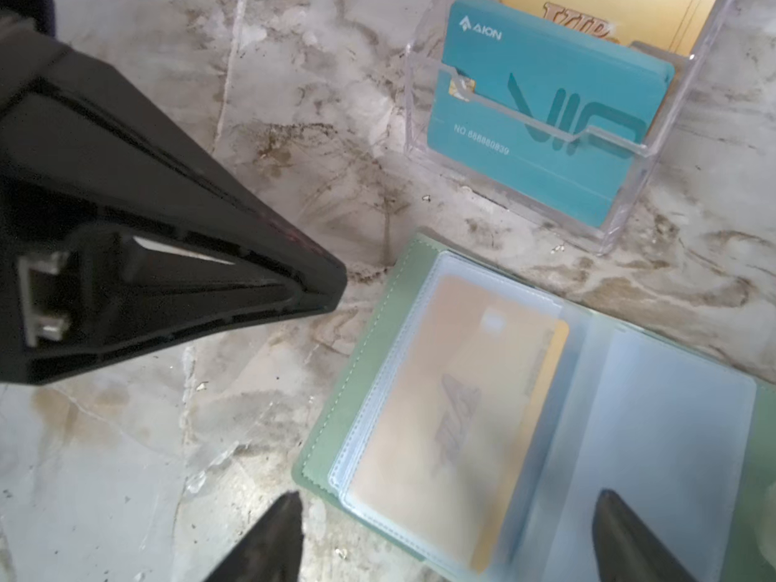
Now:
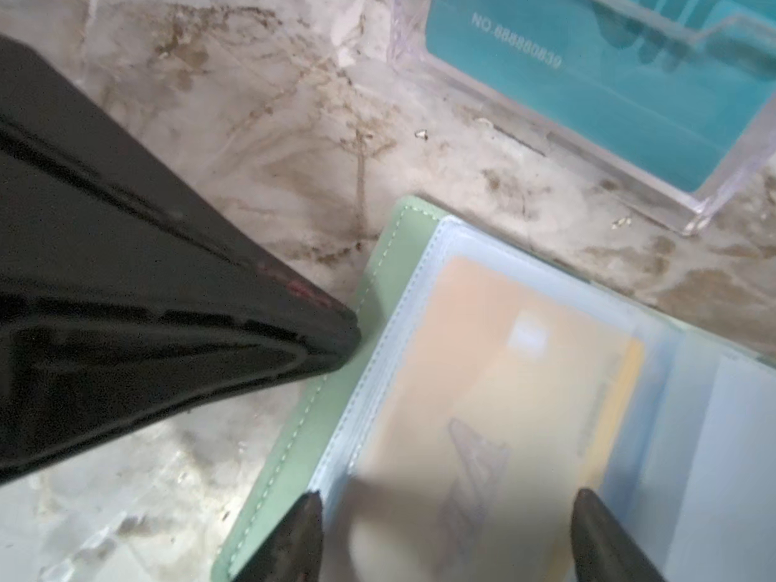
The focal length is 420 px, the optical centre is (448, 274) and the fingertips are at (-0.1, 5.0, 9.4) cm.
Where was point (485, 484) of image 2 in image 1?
[465, 415]
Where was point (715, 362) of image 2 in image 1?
[610, 333]
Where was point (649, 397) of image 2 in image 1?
[570, 357]
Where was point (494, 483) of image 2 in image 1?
[471, 413]
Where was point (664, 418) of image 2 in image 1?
[579, 370]
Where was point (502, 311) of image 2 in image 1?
[475, 306]
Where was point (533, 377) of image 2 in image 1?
[496, 347]
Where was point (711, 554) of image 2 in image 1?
[609, 454]
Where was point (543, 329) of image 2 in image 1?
[502, 317]
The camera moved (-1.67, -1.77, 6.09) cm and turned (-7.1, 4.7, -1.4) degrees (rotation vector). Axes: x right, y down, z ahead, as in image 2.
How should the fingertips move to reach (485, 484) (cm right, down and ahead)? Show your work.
Same point in image 1: (465, 415)
Lens distortion: small
With the camera's turn undone = (465, 415) rotated by (7.1, -4.7, 1.4) degrees = (428, 359)
Parallax in y = 359 - 484 = -125 px
Pixels from centre = 359 - 274 = 85 px
Depth = (focal length * move down - pixels from centre * move ahead) / parallax = (420 * (-1.77) - 85 * 6.09) / (-125) = (-743.4 - 517.65) / (-125) = -1261.05 / (-125) = 10.1 cm
Right of the camera: about 0.9 cm
Down from the camera: about 4.7 cm
From the fingertips = (right, down, depth) - fingertips = (0.9, 4.7, 10.1) - (-0.1, 5.0, 9.4) = (1.0, -0.3, 0.7) cm
If I closed now, would that point be between the fingertips? maybe
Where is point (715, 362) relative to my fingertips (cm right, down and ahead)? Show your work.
Same point in image 1: (610, 333)
Lens distortion: small
With the camera's turn undone = (610, 333) rotated by (7.1, -4.7, 1.4) degrees = (569, 283)
Parallax in x = 569 - 715 = -146 px
Pixels from centre = 569 - 448 = 121 px
Depth = (focal length * move right - pixels from centre * move ahead) / parallax = (420 * (-1.67) - 121 * 6.09) / (-146) = (-701.4 - 736.89) / (-146) = -1438.29 / (-146) = 9.9 cm
Right of the camera: about 6.3 cm
Down from the camera: about 1.9 cm
From the fingertips = (right, down, depth) - fingertips = (6.3, 1.9, 9.9) - (-0.1, 5.0, 9.4) = (6.4, -3.1, 0.5) cm
If I closed now, would that point be between the fingertips? no
